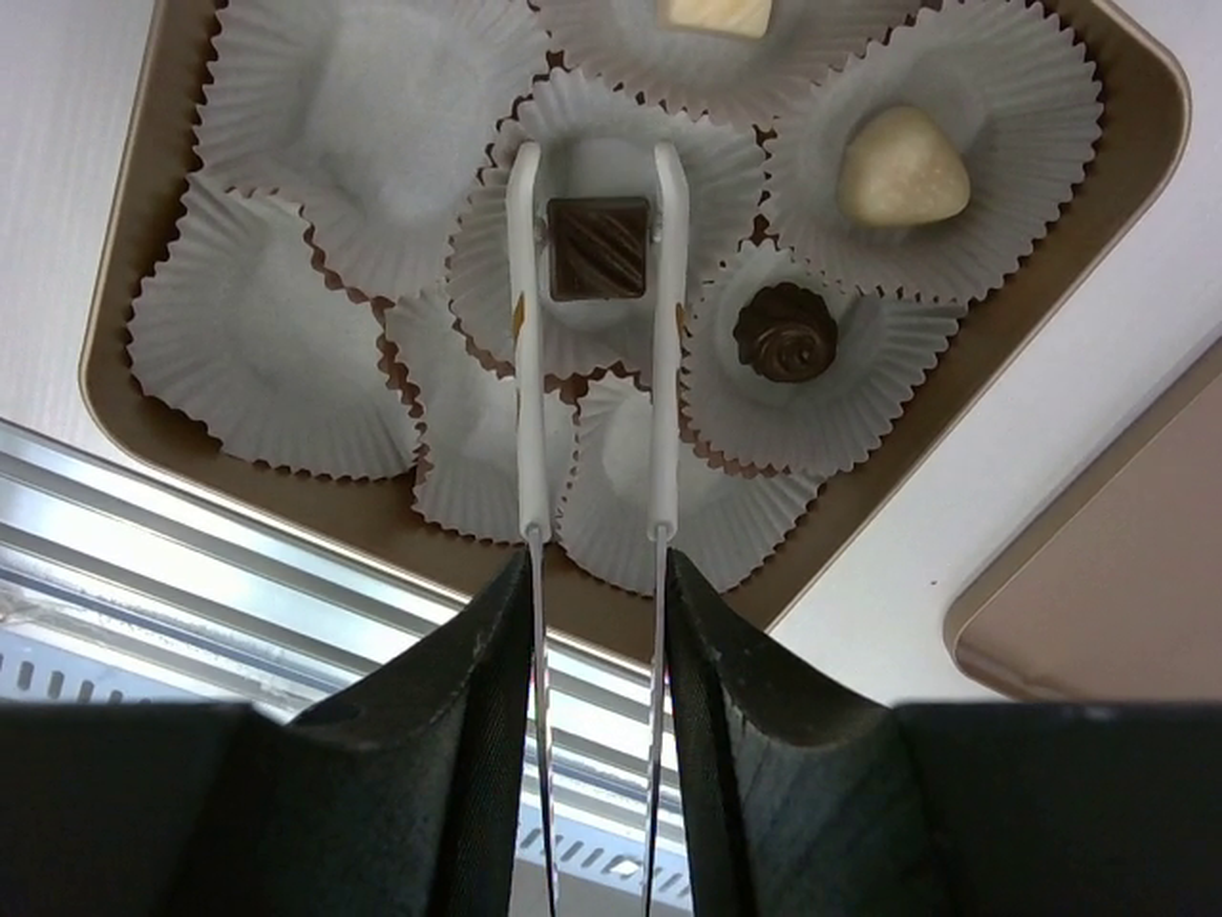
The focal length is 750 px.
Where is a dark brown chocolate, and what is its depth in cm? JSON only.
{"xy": [787, 333], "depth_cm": 20.6}
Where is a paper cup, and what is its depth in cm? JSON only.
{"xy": [995, 67], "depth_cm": 16.9}
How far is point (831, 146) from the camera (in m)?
0.184
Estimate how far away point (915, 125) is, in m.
0.180
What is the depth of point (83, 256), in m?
0.209
